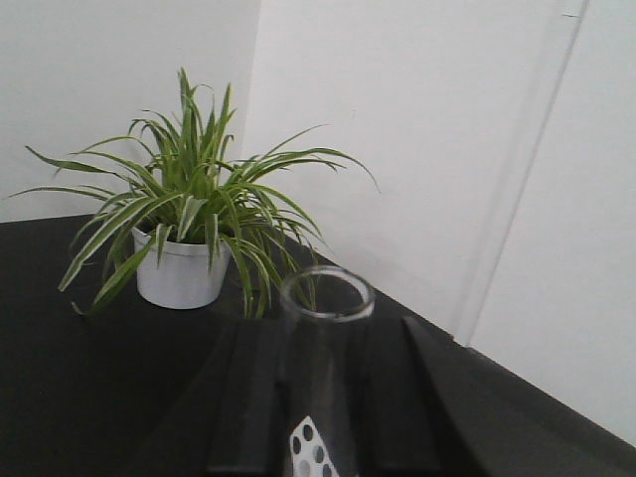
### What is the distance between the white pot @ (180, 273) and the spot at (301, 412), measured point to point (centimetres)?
70.9 centimetres

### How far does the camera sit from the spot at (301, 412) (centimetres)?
10.0 centimetres

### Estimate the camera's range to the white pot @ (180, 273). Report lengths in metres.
0.774 metres

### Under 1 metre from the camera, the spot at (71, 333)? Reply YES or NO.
YES

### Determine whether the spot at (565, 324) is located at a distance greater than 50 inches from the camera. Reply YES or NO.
NO

